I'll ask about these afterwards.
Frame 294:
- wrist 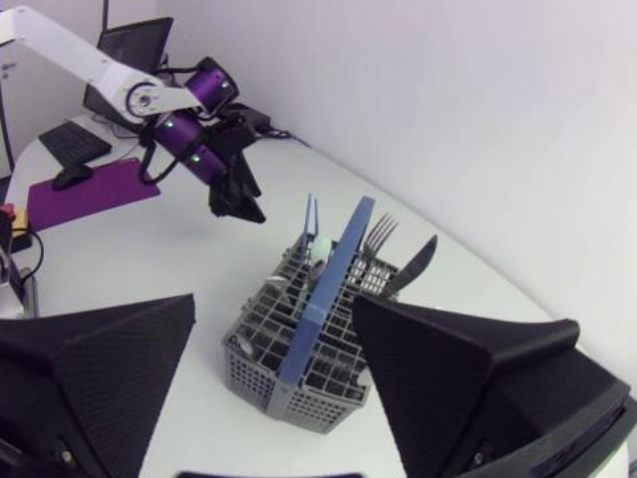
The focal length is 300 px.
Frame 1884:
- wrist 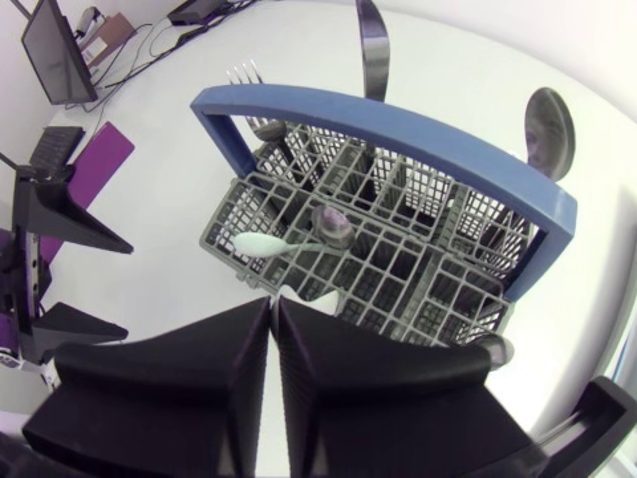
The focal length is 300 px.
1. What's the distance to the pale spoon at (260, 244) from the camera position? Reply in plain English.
The distance from the camera to the pale spoon at (260, 244) is 17 cm.
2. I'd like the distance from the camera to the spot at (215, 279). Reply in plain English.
The distance from the camera to the spot at (215, 279) is 35 cm.
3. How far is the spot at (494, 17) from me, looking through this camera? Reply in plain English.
From the viewpoint of this photo, the spot at (494, 17) is 36 cm away.
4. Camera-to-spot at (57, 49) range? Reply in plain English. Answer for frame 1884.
The spot at (57, 49) sits 47 cm from the camera.
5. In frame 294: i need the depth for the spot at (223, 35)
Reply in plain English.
Relative to the camera, the spot at (223, 35) sits at a depth of 120 cm.
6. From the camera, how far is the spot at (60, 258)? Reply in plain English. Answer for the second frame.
The spot at (60, 258) sits 45 cm from the camera.
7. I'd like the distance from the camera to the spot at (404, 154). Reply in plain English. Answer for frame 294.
The picture puts the spot at (404, 154) at a depth of 79 cm.
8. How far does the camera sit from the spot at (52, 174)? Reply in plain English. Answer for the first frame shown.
The spot at (52, 174) is at a depth of 60 cm.
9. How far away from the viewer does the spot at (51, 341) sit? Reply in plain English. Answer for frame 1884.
The range from the camera to the spot at (51, 341) is 14 cm.
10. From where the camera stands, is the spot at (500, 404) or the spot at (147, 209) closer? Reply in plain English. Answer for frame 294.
Of the spot at (500, 404) and the spot at (147, 209), nearest the camera position is the spot at (500, 404).
